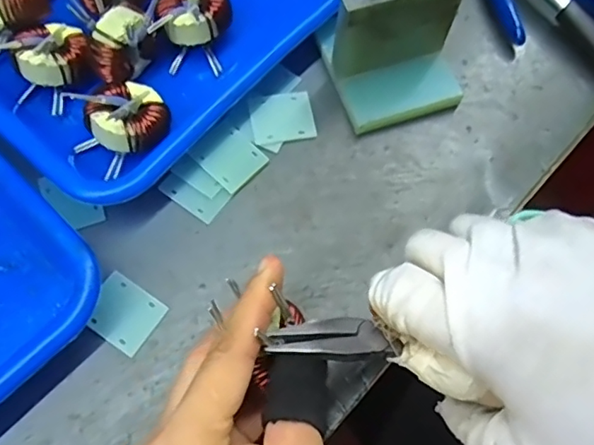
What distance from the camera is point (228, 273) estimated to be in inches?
11.03

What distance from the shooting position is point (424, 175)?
303 mm

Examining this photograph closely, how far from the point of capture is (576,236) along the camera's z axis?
0.201m

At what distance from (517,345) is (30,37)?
0.906 ft

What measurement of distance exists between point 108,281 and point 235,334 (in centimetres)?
10.4

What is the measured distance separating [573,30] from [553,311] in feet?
0.729

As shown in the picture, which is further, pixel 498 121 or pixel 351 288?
pixel 498 121

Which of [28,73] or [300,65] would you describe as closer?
[28,73]

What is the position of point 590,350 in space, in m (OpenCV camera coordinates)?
(0.092, 0.040, 0.173)

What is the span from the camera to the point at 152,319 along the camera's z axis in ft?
0.887

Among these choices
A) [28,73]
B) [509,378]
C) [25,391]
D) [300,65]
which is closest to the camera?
[509,378]

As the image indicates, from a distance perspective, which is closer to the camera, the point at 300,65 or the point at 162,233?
the point at 162,233

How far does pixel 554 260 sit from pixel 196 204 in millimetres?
176

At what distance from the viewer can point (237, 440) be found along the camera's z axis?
22.5cm

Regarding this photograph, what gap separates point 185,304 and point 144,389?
4.4 cm

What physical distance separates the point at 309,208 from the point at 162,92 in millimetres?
107

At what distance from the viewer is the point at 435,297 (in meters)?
0.199

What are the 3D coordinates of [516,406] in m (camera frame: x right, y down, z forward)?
(0.073, 0.061, 0.183)

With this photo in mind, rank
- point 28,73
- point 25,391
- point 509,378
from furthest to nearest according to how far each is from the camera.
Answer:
point 28,73, point 25,391, point 509,378

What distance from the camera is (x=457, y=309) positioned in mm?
192

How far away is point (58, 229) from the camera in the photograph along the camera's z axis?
256 millimetres

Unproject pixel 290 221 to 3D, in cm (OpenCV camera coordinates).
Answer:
(-0.3, -0.1, 29.1)

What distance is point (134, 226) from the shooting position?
288 mm
